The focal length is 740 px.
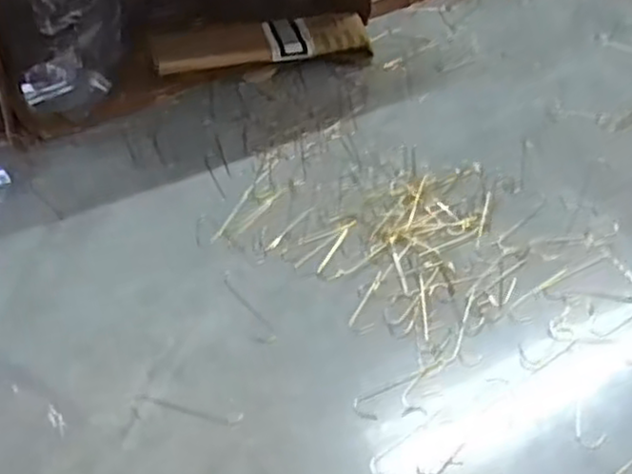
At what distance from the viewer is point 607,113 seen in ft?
2.009

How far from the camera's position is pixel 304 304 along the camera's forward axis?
466 millimetres

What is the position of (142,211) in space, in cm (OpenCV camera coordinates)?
(-12.9, -1.9, 54.4)

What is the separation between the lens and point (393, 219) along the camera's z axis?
0.523 metres

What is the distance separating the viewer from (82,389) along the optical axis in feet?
1.384

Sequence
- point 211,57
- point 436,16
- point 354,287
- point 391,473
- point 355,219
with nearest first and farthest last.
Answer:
point 391,473, point 354,287, point 355,219, point 211,57, point 436,16

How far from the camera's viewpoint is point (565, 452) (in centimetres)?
38.8

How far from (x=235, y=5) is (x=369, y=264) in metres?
0.390

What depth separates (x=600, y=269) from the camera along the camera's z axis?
485mm

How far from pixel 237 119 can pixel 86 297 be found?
0.740ft

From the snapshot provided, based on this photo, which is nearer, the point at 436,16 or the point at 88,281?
the point at 88,281

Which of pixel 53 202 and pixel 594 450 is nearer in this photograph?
pixel 594 450

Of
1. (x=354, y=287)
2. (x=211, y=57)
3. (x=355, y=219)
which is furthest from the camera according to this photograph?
(x=211, y=57)

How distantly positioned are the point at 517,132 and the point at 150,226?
0.968 feet

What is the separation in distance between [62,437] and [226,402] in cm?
9.2

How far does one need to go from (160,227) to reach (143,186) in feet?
0.182

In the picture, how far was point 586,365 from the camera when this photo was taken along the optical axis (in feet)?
1.415

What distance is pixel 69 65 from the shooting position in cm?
64.3

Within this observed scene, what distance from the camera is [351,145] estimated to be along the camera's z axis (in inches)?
23.36

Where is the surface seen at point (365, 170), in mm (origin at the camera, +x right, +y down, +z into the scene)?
(37, -50, 565)

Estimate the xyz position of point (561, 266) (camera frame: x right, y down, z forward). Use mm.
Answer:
(155, 19, 486)

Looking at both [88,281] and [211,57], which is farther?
[211,57]

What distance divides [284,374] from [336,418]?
4.2 cm
